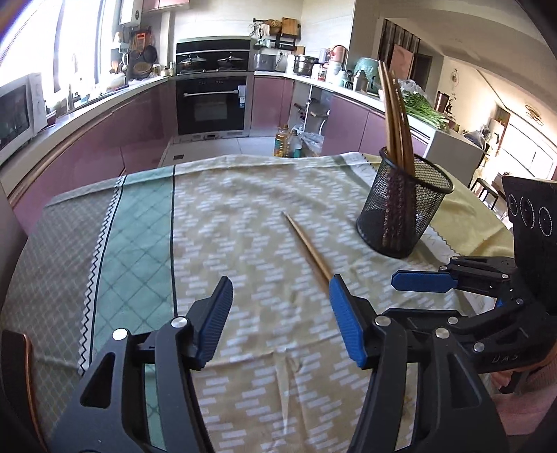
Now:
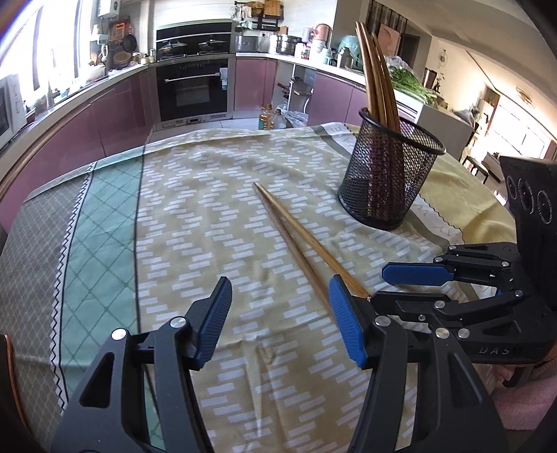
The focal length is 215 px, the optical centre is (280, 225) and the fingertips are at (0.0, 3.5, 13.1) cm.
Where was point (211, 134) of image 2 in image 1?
[238, 160]
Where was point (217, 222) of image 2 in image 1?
[250, 247]
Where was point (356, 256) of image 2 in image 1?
[371, 282]
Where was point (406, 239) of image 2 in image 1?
[415, 266]
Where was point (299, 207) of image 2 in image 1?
[322, 236]
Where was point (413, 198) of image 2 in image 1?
[424, 229]
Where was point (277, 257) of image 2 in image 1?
[304, 281]
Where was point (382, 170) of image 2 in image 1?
[397, 205]
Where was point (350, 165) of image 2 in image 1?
[368, 198]
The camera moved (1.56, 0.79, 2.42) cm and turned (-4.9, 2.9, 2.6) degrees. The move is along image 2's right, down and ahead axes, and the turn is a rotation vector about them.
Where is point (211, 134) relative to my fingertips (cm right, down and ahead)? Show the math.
In image 1: (238, 160)
Lens distortion: too large to triangulate
Estimated depth ≈ 27.5 cm
Right of the camera ≈ -9.8 cm
Down from the camera ≈ -12.9 cm
From the fingertips = (right, down, depth) − fingertips = (-9.8, -12.9, 27.5) − (0.0, 3.5, 13.1) = (-9.8, -16.4, 14.4) cm
Between the fingers? no
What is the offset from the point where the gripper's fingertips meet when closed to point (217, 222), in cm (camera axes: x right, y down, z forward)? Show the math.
In image 1: (250, 247)
Lens distortion: small
With the camera's turn undone = (250, 247) rotated by (4.9, -2.9, -2.6) degrees = (240, 230)
Parallax in x = 240 − 217 = 23 px
Pixels from centre = 240 − 280 = -40 px
Depth = (focal length × move right − pixels from centre × move ahead) / parallax = (215 × 1.56 − (-40) × 2.42) / 23 = (335.4 − (-96.8)) / 23 = 432.2 / 23 = 18.8 cm
Right of the camera ≈ -5.7 cm
Down from the camera ≈ -0.3 cm
From the fingertips = (right, down, depth) − fingertips = (-5.7, -0.3, 18.8) − (0.0, 3.5, 13.1) = (-5.7, -3.8, 5.7) cm
Between the fingers? no
